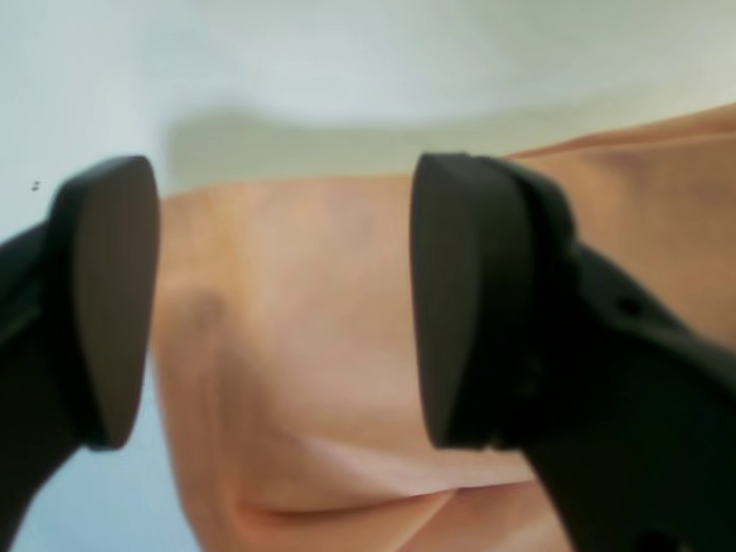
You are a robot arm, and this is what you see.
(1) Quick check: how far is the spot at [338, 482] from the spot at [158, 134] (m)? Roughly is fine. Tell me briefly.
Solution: It's about 0.10 meters.
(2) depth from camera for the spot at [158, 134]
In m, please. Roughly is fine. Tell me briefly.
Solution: Close to 0.18 meters.
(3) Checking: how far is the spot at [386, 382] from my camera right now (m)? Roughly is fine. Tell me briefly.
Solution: 0.17 meters from the camera.
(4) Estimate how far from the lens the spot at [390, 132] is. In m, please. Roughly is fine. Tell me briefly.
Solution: That's 0.18 meters.
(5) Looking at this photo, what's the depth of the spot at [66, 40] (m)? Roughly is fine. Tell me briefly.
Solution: The spot at [66, 40] sits about 0.18 meters away.
